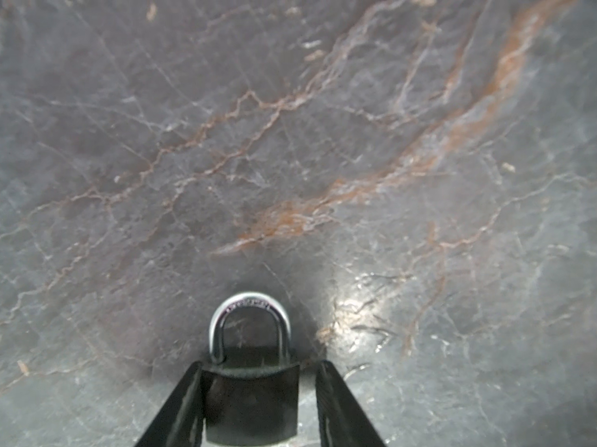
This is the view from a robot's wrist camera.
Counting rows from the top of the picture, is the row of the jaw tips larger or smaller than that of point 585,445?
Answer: smaller
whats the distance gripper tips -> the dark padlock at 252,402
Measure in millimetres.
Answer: 10
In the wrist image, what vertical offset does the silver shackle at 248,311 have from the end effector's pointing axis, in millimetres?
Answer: 23 up
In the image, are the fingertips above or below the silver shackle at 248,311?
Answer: below
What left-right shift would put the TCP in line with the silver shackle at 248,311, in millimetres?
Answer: 3 to the left
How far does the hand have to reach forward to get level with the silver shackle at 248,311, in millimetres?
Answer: 8
